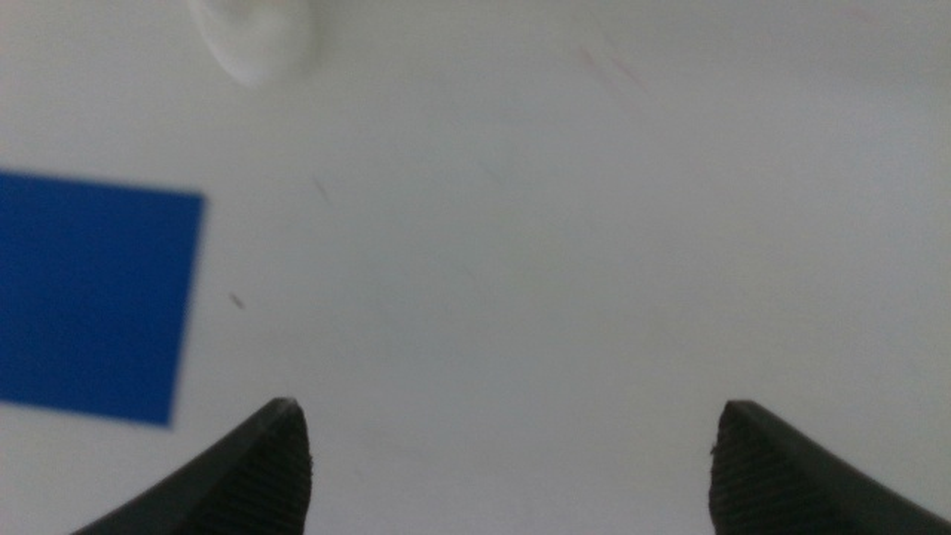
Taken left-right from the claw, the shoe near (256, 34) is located 0.11 metres left.
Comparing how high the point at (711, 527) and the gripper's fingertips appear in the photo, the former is lower.
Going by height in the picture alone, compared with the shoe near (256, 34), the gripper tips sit lower.
